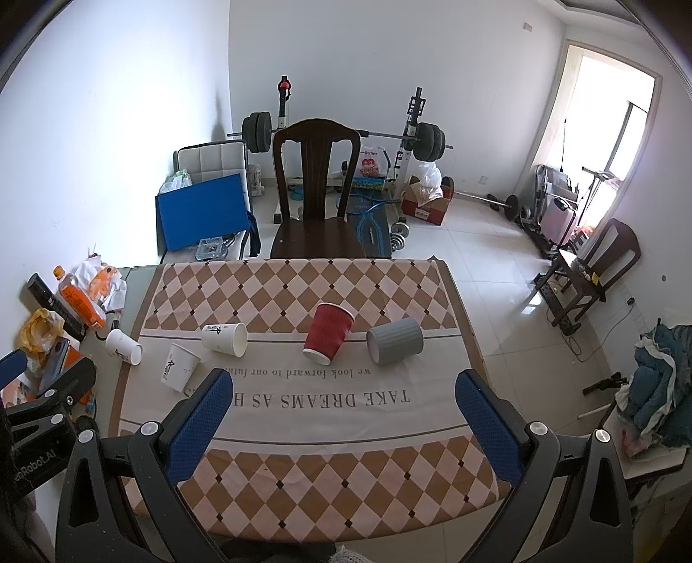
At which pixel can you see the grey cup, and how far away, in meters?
(395, 341), 0.528 meters

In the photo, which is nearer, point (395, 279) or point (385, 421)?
point (385, 421)

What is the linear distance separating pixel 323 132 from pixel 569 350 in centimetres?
220.1

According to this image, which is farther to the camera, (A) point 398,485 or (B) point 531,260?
(B) point 531,260

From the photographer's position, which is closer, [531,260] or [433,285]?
[433,285]

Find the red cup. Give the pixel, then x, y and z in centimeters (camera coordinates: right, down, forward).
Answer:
[328, 332], at (-3.1, 7.6, 53.6)

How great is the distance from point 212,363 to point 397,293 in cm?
49.3

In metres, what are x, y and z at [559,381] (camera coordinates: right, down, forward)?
(1.459, 0.586, 1.299)

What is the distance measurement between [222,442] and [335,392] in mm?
259

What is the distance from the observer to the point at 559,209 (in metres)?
1.860

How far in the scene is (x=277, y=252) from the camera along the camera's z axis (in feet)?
4.004

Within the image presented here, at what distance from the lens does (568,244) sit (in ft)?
6.542

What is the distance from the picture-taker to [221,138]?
1.688 m

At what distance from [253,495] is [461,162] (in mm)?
2857

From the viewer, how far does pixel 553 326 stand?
1.596 meters

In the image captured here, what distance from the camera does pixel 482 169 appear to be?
2284 mm

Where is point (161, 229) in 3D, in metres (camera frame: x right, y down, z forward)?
(-0.906, -0.328, 1.084)

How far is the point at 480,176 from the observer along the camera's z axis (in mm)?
2368

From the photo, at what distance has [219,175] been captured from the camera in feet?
3.918
